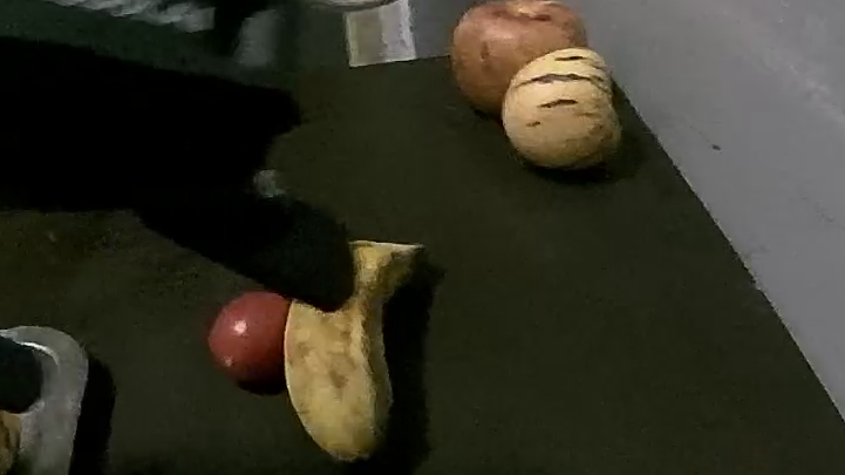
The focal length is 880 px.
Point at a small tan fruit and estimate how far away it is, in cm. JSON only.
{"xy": [557, 109], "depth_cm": 35.3}
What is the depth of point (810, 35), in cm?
24.8
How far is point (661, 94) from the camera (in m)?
0.396
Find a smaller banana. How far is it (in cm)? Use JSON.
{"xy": [335, 352], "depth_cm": 24.9}
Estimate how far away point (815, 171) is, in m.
0.264
